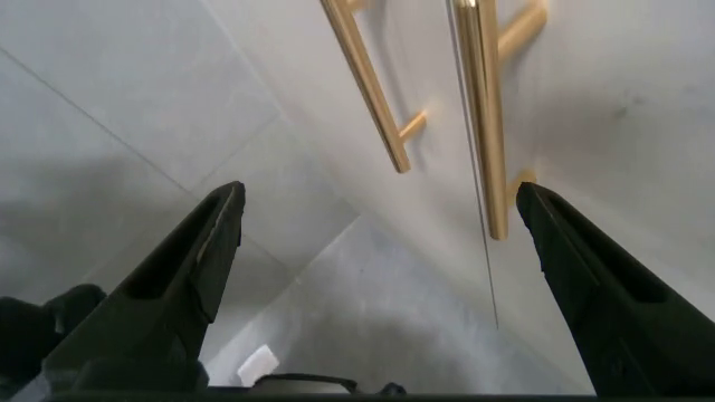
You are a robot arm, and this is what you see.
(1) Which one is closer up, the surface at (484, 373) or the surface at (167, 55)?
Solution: the surface at (167, 55)
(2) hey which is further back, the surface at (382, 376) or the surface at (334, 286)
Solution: the surface at (334, 286)
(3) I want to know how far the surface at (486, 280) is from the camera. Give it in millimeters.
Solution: 432 millimetres
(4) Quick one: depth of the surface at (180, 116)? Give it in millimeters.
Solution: 561 millimetres
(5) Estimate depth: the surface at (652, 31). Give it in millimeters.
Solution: 100 millimetres
